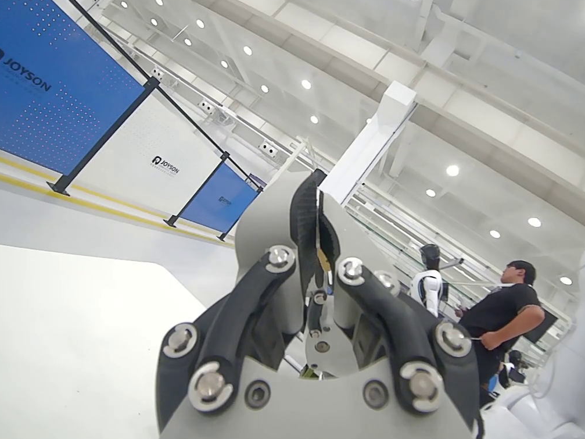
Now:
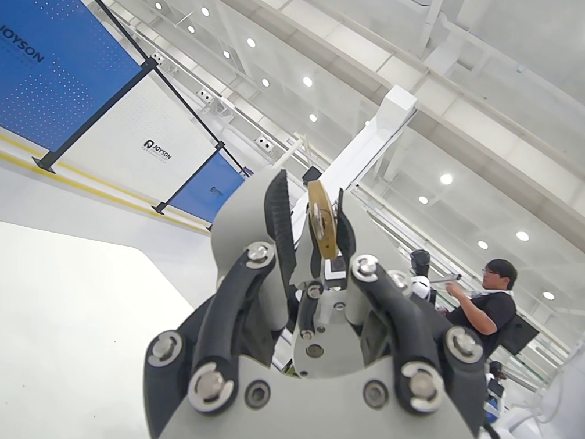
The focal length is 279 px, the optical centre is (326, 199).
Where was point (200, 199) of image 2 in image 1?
[209, 210]
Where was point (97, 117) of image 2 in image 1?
[105, 138]
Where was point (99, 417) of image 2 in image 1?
[141, 417]
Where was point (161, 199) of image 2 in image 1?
[172, 213]
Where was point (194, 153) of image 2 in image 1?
[201, 165]
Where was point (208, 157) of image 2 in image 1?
[215, 167]
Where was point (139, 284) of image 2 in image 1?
[163, 297]
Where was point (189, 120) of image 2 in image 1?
[192, 132]
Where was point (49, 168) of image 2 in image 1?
[63, 191]
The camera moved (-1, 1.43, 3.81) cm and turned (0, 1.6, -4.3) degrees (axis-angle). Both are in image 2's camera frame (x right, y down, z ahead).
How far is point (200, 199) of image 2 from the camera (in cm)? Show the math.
Same point in image 1: (209, 210)
Lens distortion: small
Without the rotation = (209, 210) rotated by (0, -1.6, 4.3) degrees = (199, 201)
Parallax in y = 201 − 199 = 2 px, too small to triangulate
Estimated depth ≈ 390.5 cm
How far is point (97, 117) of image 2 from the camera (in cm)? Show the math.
Same point in image 1: (105, 138)
Lens distortion: too large to triangulate
Estimated depth ≈ 208.5 cm
